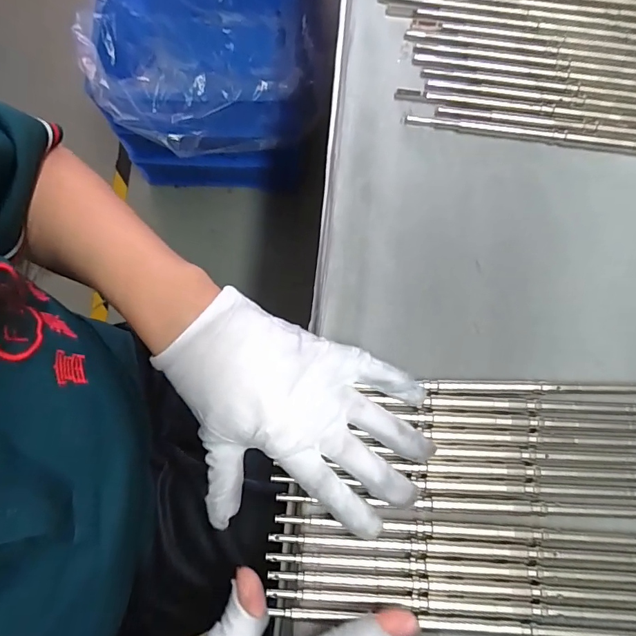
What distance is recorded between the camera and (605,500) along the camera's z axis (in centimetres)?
26.9

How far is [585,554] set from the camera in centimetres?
26.1

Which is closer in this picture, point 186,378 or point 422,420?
point 186,378

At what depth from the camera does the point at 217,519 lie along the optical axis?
25.4 centimetres

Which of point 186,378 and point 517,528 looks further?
point 517,528

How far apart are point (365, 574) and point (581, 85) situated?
365 millimetres

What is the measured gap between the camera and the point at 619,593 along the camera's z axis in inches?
10.07

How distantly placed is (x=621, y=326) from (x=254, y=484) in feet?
0.900

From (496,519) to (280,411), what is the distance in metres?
0.149

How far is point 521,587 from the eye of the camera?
0.254 meters

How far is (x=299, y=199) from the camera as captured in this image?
3.690 ft

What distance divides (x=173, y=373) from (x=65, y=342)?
0.182 feet

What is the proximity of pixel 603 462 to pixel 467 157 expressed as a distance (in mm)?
222

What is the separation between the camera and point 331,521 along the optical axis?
0.259m

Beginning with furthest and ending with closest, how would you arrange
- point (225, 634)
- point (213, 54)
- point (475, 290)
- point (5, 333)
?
1. point (213, 54)
2. point (475, 290)
3. point (225, 634)
4. point (5, 333)

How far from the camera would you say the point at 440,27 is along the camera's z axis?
35.0 centimetres

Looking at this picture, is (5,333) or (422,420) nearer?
(5,333)

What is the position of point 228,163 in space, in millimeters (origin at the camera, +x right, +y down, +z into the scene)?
(-211, -350, 1042)

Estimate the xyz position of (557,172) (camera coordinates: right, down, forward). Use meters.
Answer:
(0.168, -0.100, 0.326)

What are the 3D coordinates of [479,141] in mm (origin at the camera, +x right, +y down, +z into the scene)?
(115, -124, 332)

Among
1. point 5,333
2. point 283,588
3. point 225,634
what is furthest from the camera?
point 283,588

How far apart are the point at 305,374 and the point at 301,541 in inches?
4.01

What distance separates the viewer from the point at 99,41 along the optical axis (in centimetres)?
90.0
